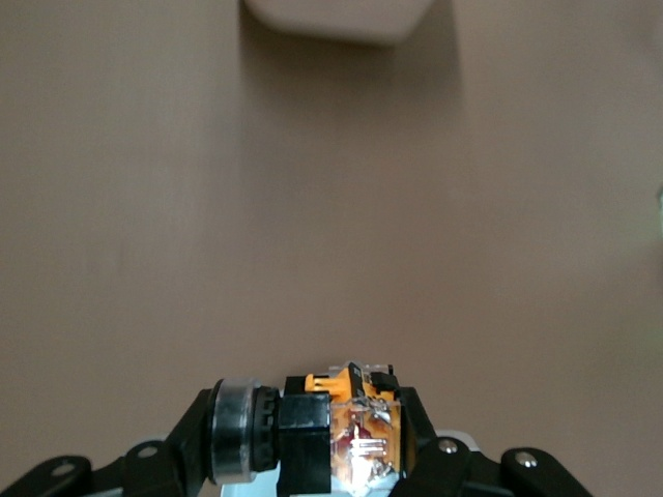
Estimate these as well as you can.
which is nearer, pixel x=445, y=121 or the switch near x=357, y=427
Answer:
switch near x=357, y=427
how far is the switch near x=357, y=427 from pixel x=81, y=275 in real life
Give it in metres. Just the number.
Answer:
0.295
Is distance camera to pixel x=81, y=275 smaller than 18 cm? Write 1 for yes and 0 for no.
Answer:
0
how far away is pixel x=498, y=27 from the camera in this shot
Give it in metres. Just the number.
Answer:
0.499
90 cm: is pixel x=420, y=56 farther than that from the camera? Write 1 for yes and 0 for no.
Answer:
0
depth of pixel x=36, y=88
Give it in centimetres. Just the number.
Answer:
35.1
